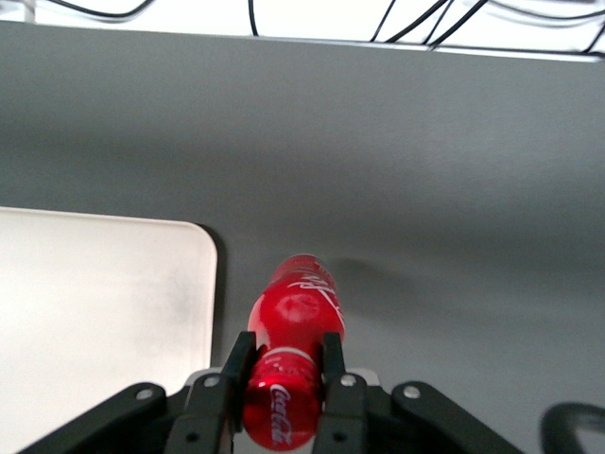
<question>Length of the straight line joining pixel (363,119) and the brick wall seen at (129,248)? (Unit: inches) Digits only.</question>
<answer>Not in view.</answer>
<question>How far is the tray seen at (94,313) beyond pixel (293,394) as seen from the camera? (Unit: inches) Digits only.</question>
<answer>10.1</answer>
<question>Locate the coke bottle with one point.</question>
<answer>(288,359)</answer>
